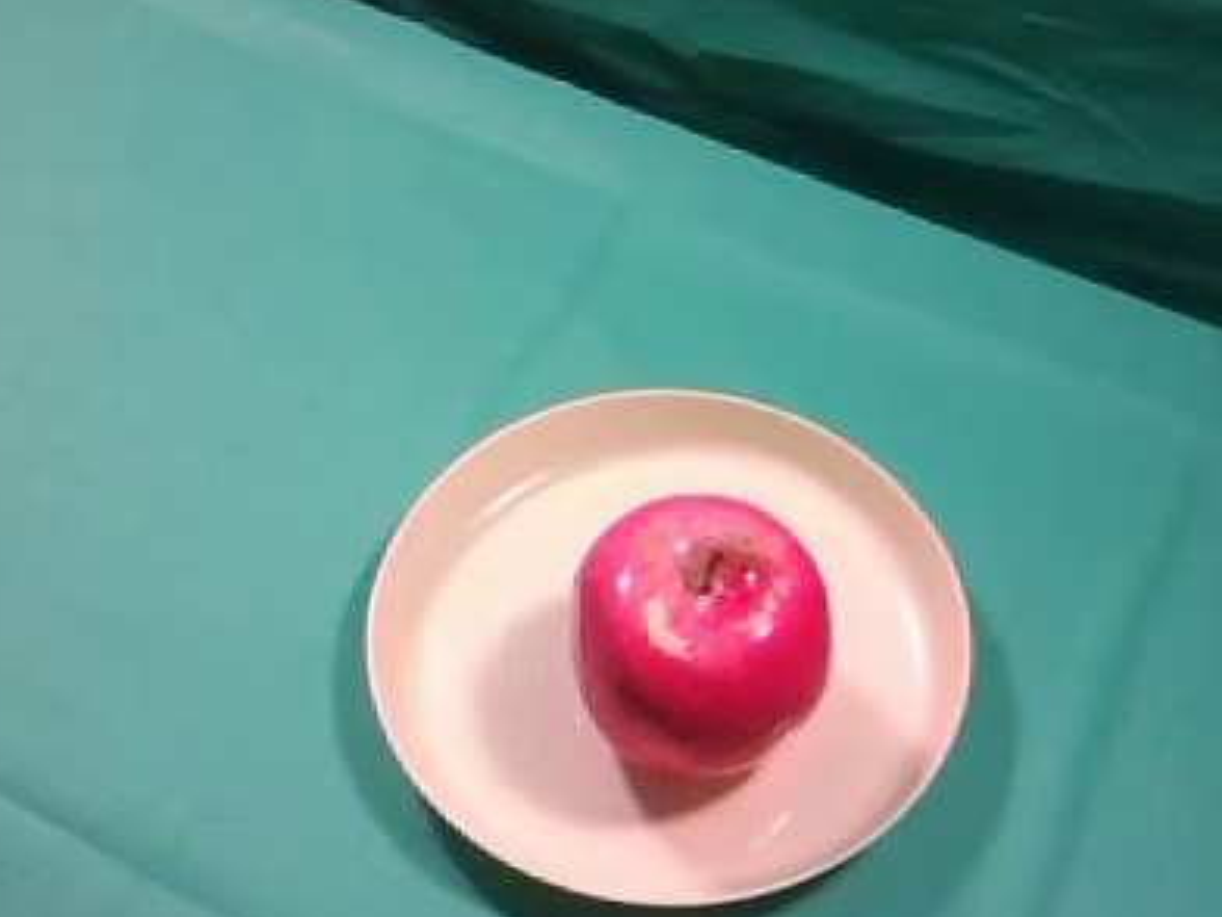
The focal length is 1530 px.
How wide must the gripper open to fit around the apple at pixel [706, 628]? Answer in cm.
7.1
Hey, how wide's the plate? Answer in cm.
18.4
